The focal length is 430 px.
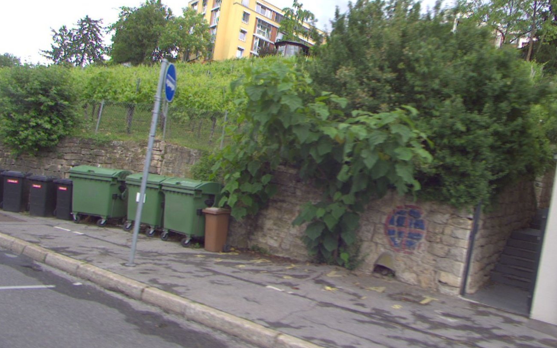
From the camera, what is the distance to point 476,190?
23.0 feet

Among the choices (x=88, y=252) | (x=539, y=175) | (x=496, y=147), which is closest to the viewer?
(x=496, y=147)

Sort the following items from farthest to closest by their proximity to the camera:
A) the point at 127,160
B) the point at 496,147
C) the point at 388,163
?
the point at 127,160, the point at 496,147, the point at 388,163

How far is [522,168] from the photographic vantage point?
278 inches

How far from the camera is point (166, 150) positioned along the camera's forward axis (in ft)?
40.6

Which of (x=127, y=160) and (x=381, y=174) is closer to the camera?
(x=381, y=174)

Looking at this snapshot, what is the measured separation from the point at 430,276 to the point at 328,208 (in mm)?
2262

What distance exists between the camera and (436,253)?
24.0ft

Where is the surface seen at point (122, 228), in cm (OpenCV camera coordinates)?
(-410, 141, 1165)

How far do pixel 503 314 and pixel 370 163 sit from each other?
3.30 m

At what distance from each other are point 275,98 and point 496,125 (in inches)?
147

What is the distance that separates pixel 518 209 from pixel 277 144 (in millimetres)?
6576

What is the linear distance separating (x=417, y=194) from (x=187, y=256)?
4.73m

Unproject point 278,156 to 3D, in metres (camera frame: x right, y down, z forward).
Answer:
(0.03, -0.33, 8.83)

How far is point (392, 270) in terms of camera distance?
7746 mm

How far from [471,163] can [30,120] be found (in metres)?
11.6

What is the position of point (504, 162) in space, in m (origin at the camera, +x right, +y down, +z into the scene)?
(4.02, -0.21, 7.25)

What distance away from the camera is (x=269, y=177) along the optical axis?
390 inches

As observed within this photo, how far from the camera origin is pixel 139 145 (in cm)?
1270

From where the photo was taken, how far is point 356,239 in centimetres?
826

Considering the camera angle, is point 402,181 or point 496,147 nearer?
point 402,181

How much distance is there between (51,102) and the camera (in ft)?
41.9

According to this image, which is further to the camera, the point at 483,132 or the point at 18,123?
the point at 18,123
